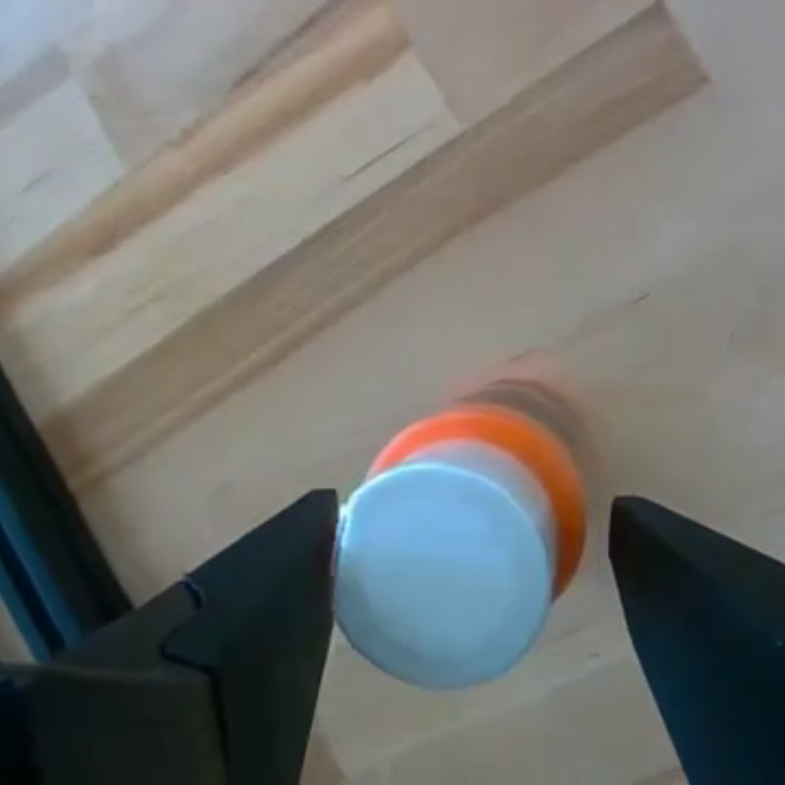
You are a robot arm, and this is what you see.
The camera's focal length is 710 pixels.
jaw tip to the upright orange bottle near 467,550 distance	3 centimetres.
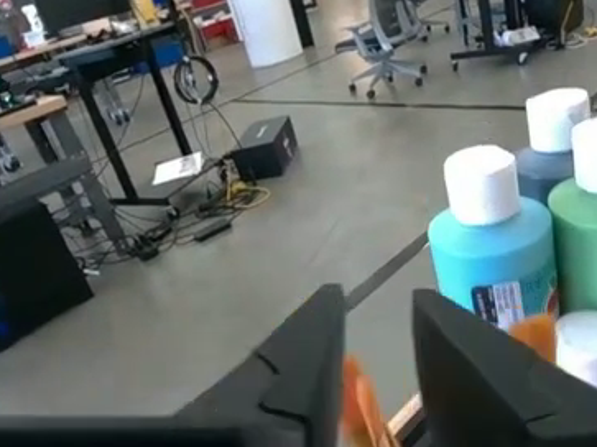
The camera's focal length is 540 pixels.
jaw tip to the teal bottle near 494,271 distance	11 centimetres.
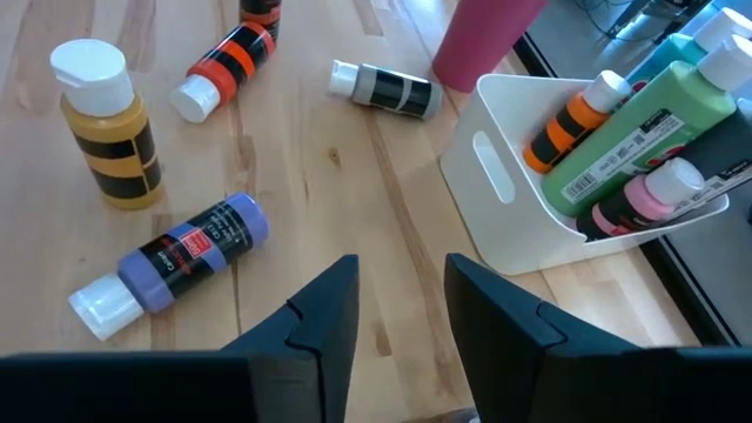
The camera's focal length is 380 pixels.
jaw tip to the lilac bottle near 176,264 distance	14 centimetres.
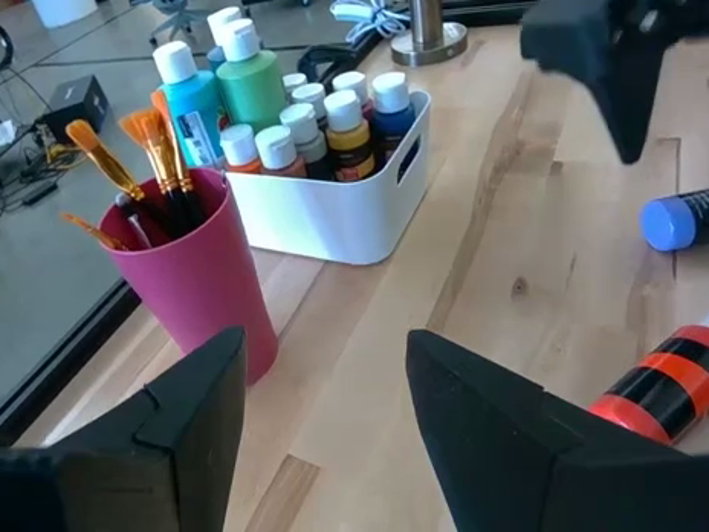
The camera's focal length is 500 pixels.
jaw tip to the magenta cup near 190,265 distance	15 centimetres.
